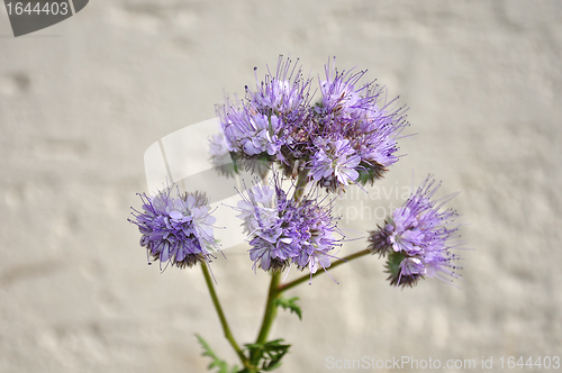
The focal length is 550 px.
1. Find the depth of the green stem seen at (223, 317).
The estimated depth of the green stem seen at (223, 317) from the camera is 17.9 cm.
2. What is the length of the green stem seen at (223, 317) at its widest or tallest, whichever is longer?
From one end to the other, the green stem seen at (223, 317) is roughly 3.7 cm.
